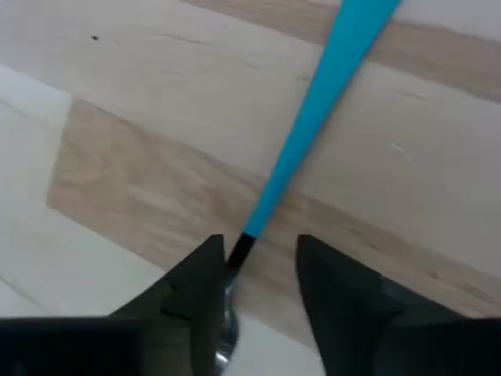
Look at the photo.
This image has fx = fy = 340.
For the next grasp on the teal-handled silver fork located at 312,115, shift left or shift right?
right
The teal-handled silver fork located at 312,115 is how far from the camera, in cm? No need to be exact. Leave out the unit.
9
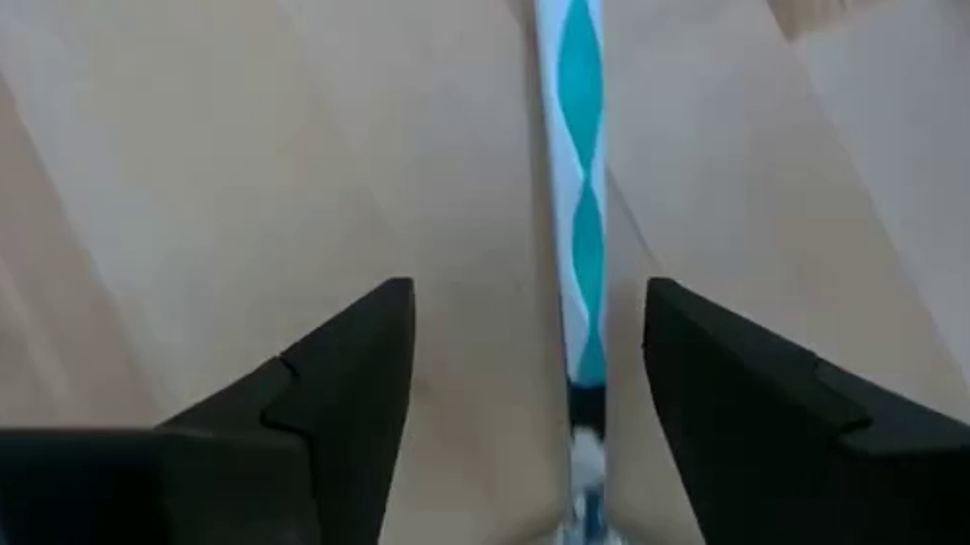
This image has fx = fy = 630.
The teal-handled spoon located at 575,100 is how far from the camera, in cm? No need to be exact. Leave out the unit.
11
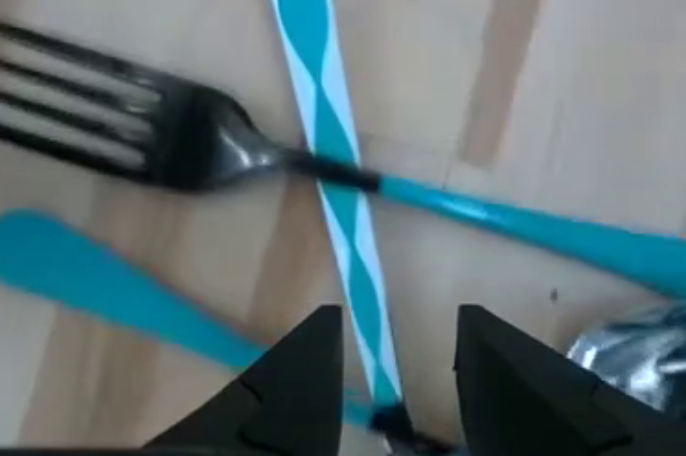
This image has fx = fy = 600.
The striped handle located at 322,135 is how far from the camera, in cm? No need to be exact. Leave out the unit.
13
